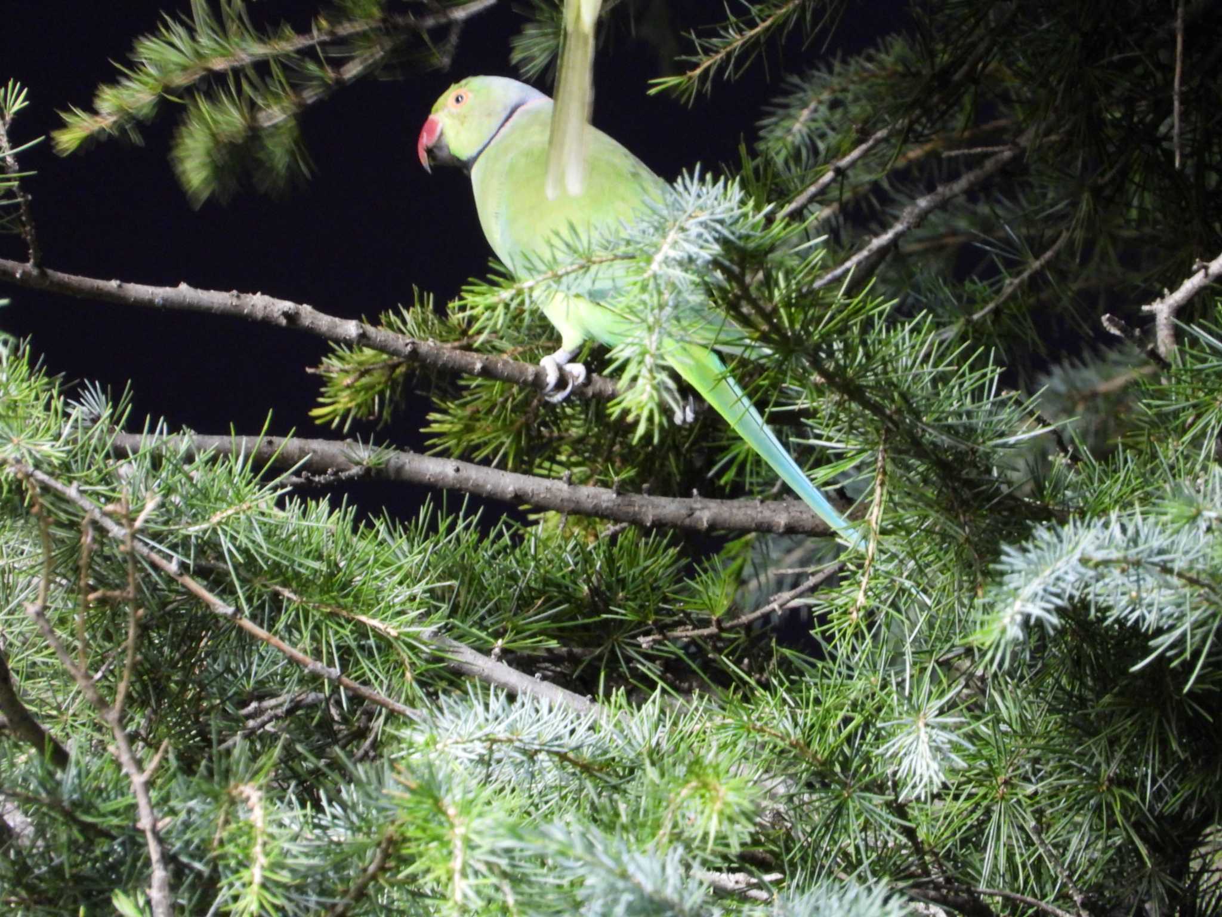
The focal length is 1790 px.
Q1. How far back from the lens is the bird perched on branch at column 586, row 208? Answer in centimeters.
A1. In camera coordinates, the bird perched on branch at column 586, row 208 has a depth of 103.5 centimeters.

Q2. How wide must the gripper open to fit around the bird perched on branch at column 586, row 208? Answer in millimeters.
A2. Measured across, the bird perched on branch at column 586, row 208 comes to 97 millimeters.

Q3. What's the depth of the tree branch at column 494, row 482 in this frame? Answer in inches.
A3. The tree branch at column 494, row 482 sits 35.8 inches from the camera.

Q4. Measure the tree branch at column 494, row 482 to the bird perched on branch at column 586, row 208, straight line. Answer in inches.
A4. The distance from the tree branch at column 494, row 482 to the bird perched on branch at column 586, row 208 is 8.1 inches.

